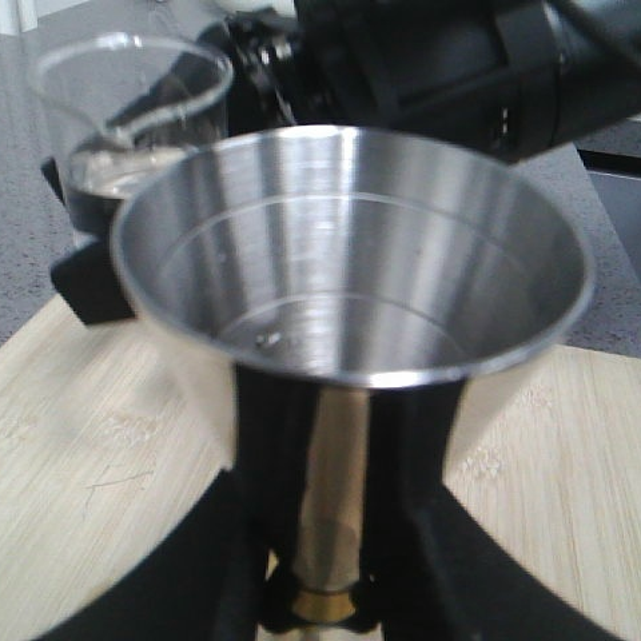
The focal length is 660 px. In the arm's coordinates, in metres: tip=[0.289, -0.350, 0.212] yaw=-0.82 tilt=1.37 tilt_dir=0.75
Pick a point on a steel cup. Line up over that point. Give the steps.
Steel cup: pixel (353, 253)
Spot straight below the gripper: (325, 480)
Error right in the picture ≈ 0.001 m
Error up in the picture ≈ -0.002 m
Picture right, in the arm's axes = (cos(yaw), sin(yaw)) = (cos(-0.82), sin(-0.82)) = (0.682, -0.731)
Picture up, in the arm's axes = (-sin(yaw), cos(yaw)) = (0.731, 0.682)
Move = error right × picture right + error up × picture up = 0.001 × (0.682, -0.731) + (-0.002) × (0.731, 0.682) = (-0.001, -0.002) m
Target = tip + move = (0.289, -0.350) + (-0.001, -0.002) = (0.288, -0.352) m
Distance to move = √((-0.001)² + (-0.002)²) = 0.002 m
Already lined up (within 0.02 m)? 0.002 < 0.02, so yes
